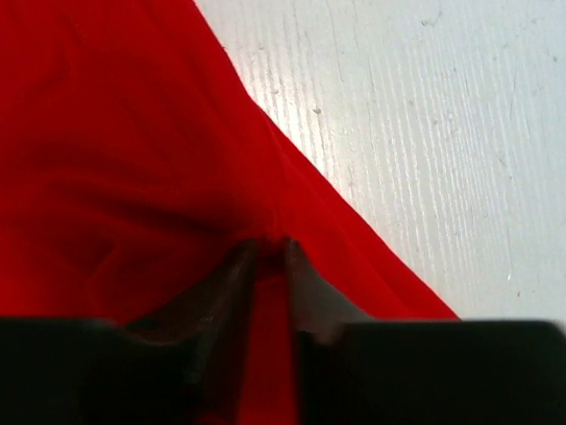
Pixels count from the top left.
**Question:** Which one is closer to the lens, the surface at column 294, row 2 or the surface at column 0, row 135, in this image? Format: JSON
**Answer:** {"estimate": "surface at column 0, row 135"}

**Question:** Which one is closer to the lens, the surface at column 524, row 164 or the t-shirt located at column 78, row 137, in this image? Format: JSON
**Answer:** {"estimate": "t-shirt located at column 78, row 137"}

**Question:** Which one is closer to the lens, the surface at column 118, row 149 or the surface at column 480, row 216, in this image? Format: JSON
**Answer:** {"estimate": "surface at column 118, row 149"}

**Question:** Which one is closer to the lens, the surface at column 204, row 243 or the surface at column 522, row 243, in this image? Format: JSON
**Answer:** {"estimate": "surface at column 204, row 243"}

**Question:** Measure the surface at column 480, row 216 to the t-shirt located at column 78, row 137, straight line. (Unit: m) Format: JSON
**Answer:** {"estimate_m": 0.166}

